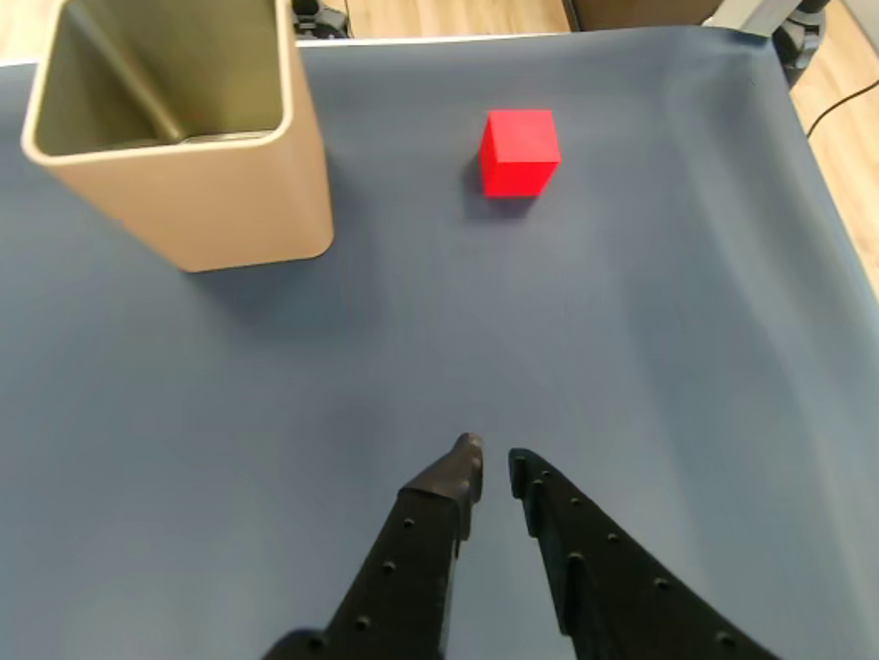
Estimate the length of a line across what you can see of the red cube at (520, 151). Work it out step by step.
Real size ≈ 5.0 cm
Edges: (520, 111), (520, 196)
Size in the image = 196 - 111 = 85 px
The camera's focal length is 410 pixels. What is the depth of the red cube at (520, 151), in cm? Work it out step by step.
Distance = focal length * real size / size in the image = 410 * 5.0 / 85 = 24.1 cm
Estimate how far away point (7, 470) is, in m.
0.20
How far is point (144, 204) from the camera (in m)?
0.17
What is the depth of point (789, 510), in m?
0.23
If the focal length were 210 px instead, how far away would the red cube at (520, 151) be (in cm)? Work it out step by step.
Distance = focal length * real size / size in the image = 210 * 5.0 / 85 = 12.4 cm
